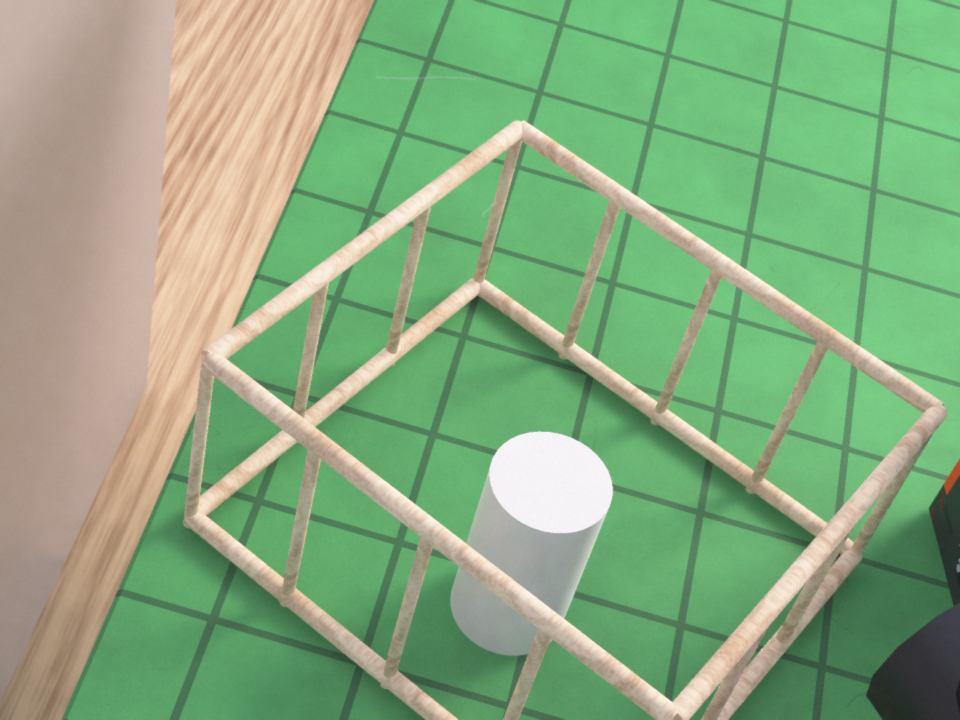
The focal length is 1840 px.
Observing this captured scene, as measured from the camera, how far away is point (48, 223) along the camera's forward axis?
119.3cm

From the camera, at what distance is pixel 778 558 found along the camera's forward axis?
2.304 ft

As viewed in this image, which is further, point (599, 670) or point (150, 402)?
point (150, 402)

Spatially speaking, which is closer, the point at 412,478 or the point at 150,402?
the point at 412,478

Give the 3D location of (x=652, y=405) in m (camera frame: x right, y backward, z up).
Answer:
(0.068, -0.730, -0.018)

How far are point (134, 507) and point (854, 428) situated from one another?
3.217 ft

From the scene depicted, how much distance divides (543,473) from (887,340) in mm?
241

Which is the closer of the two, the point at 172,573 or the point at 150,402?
the point at 172,573

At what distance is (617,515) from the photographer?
0.701 m

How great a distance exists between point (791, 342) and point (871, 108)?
171mm

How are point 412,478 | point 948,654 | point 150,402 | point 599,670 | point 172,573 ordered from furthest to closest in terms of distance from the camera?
1. point 150,402
2. point 412,478
3. point 172,573
4. point 599,670
5. point 948,654

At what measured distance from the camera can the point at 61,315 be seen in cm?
130.0

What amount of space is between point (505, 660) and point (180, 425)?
3.517ft

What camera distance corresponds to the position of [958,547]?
0.702 m

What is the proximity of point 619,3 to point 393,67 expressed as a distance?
5.20 inches

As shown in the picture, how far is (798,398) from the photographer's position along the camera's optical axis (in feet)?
2.219

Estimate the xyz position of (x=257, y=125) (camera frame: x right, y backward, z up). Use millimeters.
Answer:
(-237, -1960, 249)

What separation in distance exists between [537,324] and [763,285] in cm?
11.8

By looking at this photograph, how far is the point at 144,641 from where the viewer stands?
24.73 inches

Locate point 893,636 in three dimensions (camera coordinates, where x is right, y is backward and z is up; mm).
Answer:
(154, -688, -103)

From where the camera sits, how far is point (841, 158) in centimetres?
86.3

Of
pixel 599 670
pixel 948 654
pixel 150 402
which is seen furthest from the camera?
pixel 150 402

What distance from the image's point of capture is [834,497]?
0.727m
